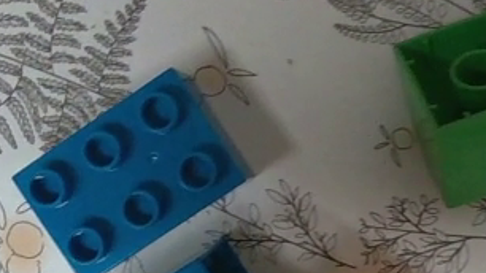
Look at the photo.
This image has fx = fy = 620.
Tell me if the blue lego @ x=140, y=170 is wider than 71 mm.
No
So how long's the blue lego @ x=140, y=170?
It's 48 mm long.
Can you tell how far the blue lego @ x=140, y=170 is from the camera?
The depth is 144 mm.
